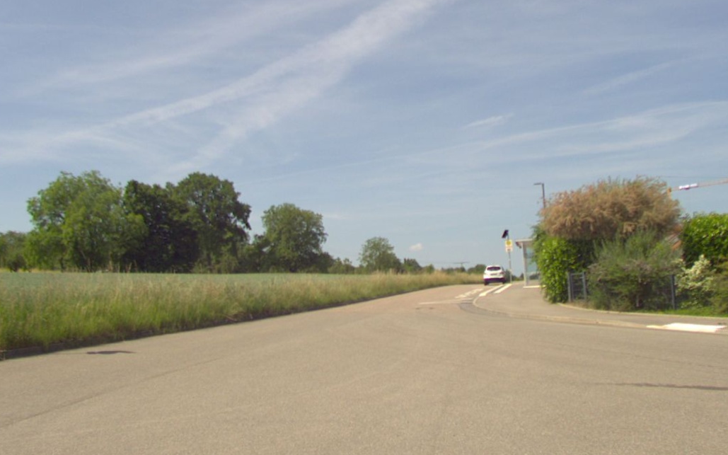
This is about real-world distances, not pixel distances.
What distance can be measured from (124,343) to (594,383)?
395 inches

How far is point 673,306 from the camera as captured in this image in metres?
22.9

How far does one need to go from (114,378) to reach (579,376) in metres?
6.67

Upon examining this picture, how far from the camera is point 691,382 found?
9678 mm

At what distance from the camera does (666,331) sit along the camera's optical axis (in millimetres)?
18821

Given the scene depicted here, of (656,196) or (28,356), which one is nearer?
(28,356)

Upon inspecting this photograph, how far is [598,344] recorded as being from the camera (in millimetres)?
14741

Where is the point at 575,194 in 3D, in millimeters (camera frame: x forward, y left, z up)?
(25759, -7603, 1147)

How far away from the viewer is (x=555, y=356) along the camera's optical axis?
1270cm

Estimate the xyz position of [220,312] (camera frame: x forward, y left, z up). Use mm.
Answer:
(20668, 4258, -2443)

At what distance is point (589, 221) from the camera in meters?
25.4

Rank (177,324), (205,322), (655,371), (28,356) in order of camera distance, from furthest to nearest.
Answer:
(205,322), (177,324), (28,356), (655,371)

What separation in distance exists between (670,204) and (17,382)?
22.1 m

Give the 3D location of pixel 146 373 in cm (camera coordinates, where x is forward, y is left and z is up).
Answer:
(1042, 326, -213)

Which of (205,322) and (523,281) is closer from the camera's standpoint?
(205,322)

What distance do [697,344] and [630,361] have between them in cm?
374

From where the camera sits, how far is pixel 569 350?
1352cm

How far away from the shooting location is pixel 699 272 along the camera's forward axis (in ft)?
72.9

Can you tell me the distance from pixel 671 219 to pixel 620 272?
370cm

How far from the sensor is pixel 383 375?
10.2m

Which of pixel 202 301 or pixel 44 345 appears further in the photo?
pixel 202 301

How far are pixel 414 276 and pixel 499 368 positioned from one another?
153 ft

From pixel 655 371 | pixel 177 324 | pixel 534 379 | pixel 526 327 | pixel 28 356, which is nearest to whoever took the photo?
pixel 534 379
